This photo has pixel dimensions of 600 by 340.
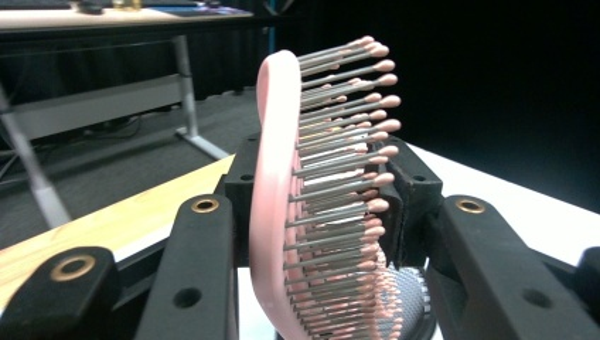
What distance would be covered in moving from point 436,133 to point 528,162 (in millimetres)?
298

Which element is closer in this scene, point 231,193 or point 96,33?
point 231,193

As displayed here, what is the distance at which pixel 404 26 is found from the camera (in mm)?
1127

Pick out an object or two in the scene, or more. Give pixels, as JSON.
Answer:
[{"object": "brush", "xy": [283, 213]}]

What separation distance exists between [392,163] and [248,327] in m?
0.208

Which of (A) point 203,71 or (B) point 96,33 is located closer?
(B) point 96,33

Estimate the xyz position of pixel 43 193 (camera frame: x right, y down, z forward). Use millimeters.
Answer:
(-1095, 98, 1298)

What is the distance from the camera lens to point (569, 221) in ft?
1.248

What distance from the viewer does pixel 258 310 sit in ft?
0.841

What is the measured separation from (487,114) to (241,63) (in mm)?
1893

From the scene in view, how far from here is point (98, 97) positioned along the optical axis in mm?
1389

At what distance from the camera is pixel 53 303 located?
51 millimetres

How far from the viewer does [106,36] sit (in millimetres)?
835

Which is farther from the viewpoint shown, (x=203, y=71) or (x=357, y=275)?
(x=203, y=71)

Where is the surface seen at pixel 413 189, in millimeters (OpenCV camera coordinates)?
(31, 5, 83)

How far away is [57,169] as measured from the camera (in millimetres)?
1500

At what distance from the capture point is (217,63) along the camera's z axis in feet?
7.421

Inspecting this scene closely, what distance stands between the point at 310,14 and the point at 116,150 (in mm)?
1254
